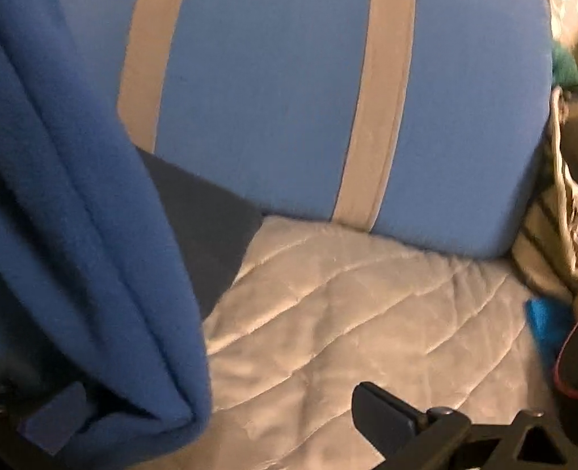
the blue grey-striped cushion seen at x=281, y=70 to the pale quilted bed cover seen at x=337, y=308 dist (centimeters) ... 20.4
real distance pixel x=270, y=65 to pixel x=136, y=55 (centimeters) ... 12.3
further back: pixel x=321, y=190 or pixel x=305, y=384 ... pixel x=321, y=190
3D dist pixel x=253, y=366 to pixel x=555, y=116 (centimeters) ... 36.2
distance from camera to the blue grey-striped cushion seen at x=281, y=70 (centimeters) ... 34.6
camera-to-pale quilted bed cover seen at x=337, y=308 distance (centimeters) ... 28.9
3D dist pixel x=305, y=384 to pixel x=509, y=200 (centimeters) ... 27.1
